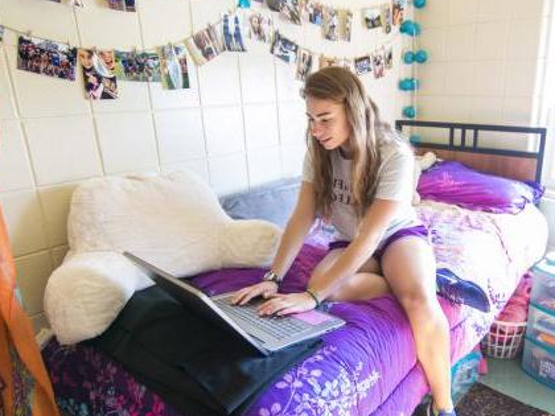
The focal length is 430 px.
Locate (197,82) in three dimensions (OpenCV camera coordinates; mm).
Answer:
(-308, -501, 1830)

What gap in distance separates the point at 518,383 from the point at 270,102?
5.50 ft

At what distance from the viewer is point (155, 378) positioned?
1062 mm

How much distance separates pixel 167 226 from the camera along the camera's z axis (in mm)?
1572

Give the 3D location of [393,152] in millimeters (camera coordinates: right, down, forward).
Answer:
(376, -179, 1367)

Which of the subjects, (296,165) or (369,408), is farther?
(296,165)

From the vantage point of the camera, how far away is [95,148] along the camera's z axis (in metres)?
1.64

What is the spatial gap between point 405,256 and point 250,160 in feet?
3.21

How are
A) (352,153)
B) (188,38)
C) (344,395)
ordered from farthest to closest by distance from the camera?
(188,38)
(352,153)
(344,395)

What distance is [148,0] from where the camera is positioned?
5.45ft

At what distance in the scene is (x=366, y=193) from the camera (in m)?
1.40

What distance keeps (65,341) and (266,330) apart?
56cm

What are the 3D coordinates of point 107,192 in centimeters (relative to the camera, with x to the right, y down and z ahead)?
(-55, -5, 154)

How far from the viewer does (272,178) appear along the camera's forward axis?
86.5 inches

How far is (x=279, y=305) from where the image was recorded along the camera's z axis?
47.4 inches

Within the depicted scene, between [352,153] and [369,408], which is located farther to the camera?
[352,153]

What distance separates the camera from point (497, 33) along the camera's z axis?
2287 mm

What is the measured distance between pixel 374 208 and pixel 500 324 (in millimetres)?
988

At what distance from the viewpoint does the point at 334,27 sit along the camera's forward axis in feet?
7.41

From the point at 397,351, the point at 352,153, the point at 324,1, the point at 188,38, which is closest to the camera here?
the point at 397,351

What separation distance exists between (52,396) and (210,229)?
69 centimetres

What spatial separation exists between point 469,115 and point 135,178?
1.93 m

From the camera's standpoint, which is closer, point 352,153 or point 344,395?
point 344,395
